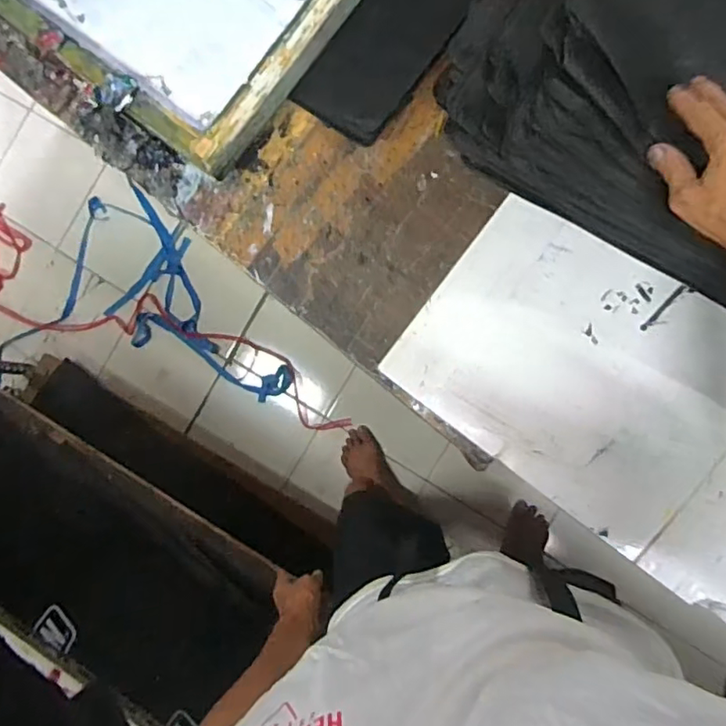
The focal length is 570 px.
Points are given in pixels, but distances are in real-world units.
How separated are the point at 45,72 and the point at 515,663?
796 mm

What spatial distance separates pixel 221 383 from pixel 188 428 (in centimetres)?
14.2

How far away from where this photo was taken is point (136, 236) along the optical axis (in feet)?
4.839

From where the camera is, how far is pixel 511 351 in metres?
0.606

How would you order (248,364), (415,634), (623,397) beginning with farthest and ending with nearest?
1. (248,364)
2. (623,397)
3. (415,634)

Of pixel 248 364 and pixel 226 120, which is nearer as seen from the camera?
pixel 226 120

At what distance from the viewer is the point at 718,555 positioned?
0.567m

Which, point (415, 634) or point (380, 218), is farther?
point (380, 218)

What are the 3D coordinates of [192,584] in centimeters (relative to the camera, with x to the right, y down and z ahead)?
(-28.4, 37.0, 94.6)

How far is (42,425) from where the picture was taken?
1.017 meters

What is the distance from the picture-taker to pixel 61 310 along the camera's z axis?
59.21 inches

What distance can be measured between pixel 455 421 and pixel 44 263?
4.518 ft

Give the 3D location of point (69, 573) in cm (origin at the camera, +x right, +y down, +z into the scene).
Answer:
(-50.3, 36.1, 96.8)

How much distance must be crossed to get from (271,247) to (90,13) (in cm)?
37.9

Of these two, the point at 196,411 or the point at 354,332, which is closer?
the point at 354,332

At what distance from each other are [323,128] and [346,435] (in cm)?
85.2

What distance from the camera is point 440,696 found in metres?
0.287

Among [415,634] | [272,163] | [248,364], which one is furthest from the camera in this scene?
[248,364]

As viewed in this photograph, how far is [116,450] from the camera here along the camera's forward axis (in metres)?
1.457

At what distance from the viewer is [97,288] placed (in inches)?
59.15

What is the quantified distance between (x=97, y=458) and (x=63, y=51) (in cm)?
65.6

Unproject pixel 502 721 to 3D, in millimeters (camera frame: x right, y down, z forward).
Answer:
(65, 166, 265)

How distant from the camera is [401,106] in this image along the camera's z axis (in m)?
0.634
